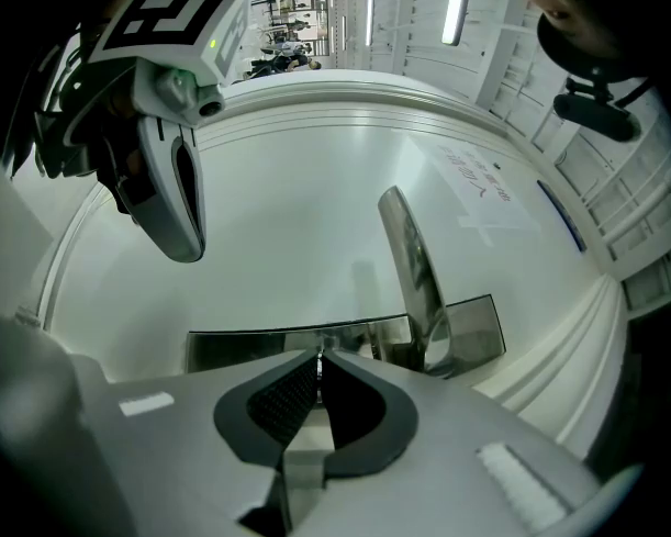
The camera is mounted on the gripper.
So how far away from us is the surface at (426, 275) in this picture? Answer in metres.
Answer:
0.089
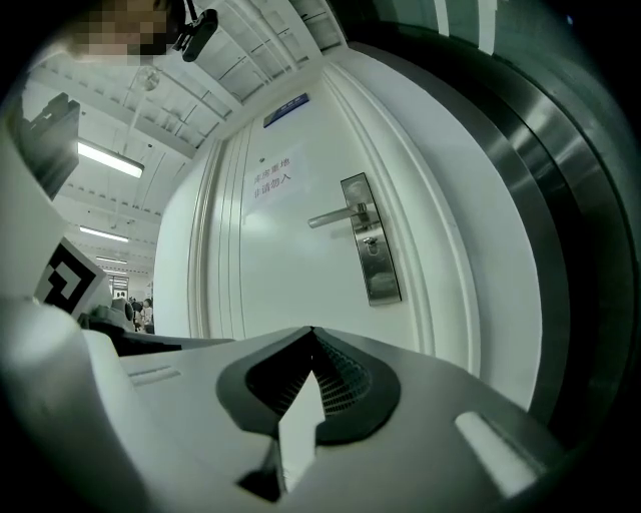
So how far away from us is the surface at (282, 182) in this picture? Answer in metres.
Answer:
0.514
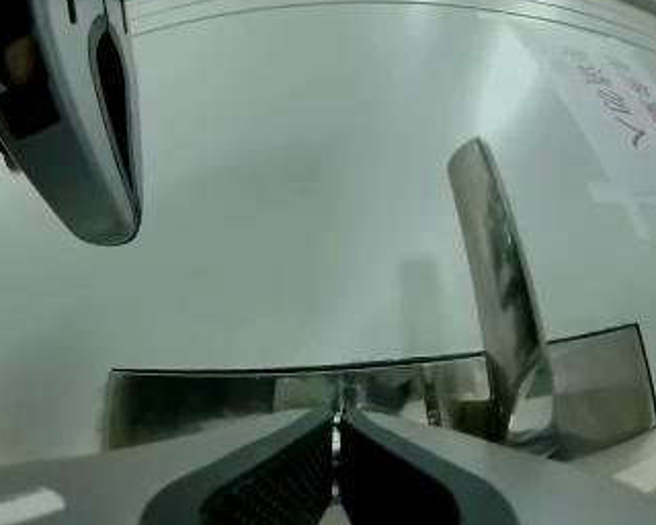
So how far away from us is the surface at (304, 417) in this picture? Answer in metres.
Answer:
0.102
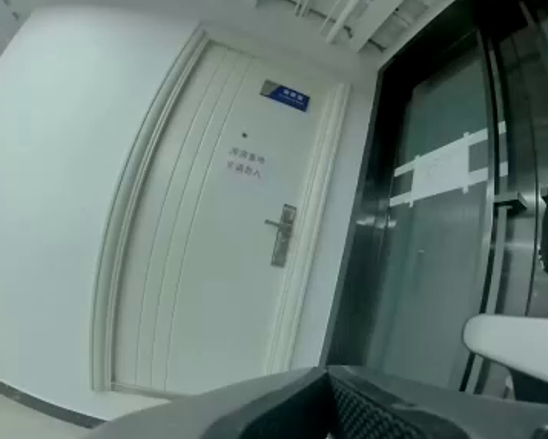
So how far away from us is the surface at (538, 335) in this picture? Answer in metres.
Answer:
0.053
